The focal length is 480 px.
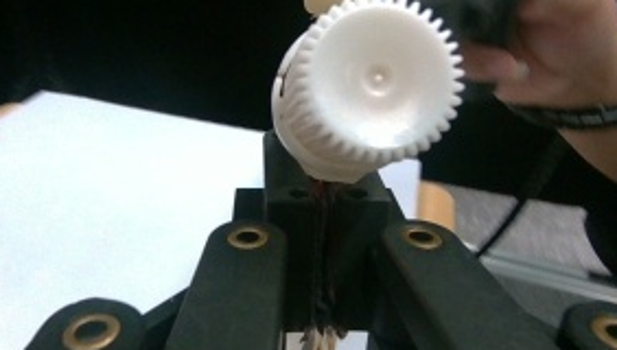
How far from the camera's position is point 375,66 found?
70 mm

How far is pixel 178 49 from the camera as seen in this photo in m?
1.23

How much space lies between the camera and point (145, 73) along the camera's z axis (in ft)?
4.26

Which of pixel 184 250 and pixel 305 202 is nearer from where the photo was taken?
pixel 305 202

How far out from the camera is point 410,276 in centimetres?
6.8

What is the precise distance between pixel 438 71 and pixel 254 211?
0.138 ft

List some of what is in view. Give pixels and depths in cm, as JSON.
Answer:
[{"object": "ribbed cap", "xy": [368, 86], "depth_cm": 7.1}]

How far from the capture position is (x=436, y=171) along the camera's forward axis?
141.4 cm

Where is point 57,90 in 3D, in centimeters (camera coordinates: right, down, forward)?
(-79.7, -26.7, 142.7)

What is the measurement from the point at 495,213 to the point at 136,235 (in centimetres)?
132.2

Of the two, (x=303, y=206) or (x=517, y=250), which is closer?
(x=303, y=206)

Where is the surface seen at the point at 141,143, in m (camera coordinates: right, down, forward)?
(-0.192, -0.036, 0.529)

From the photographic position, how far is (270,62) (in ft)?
3.82

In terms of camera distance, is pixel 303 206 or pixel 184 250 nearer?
pixel 303 206

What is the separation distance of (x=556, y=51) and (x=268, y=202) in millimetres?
220

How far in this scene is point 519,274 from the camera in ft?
4.42

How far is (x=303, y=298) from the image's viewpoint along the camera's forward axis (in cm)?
8.5

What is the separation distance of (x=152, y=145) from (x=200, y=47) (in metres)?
0.74
